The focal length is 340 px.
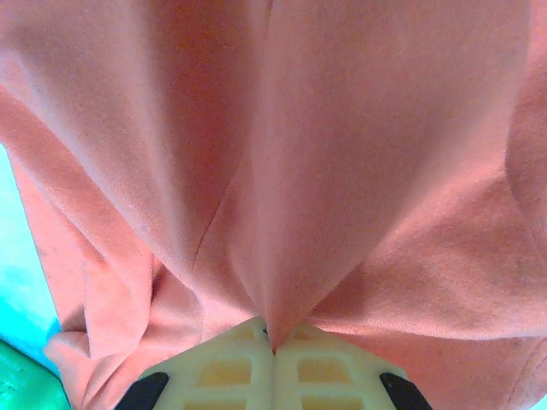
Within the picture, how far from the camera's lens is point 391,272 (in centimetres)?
11.5

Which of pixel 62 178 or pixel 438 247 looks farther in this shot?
pixel 62 178

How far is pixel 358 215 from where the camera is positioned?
10.3 centimetres

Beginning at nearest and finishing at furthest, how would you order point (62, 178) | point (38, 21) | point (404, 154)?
1. point (404, 154)
2. point (38, 21)
3. point (62, 178)

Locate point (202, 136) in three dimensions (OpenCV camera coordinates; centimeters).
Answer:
(-2.5, -2.6, 11.9)

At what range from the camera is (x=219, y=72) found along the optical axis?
0.11 m

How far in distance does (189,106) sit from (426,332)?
4.53 inches

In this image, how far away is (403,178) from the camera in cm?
9.8

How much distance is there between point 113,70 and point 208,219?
0.209 ft

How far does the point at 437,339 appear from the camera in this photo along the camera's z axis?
12.9 centimetres

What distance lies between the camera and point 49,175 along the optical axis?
5.99 inches

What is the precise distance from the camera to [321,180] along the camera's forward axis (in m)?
0.10

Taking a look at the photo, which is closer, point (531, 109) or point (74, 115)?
point (531, 109)

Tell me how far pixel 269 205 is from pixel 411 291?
5.7cm

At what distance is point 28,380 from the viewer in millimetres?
531

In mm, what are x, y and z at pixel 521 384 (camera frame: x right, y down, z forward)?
(94, 67, 127)

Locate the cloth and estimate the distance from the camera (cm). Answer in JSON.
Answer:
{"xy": [341, 154], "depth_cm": 9.8}
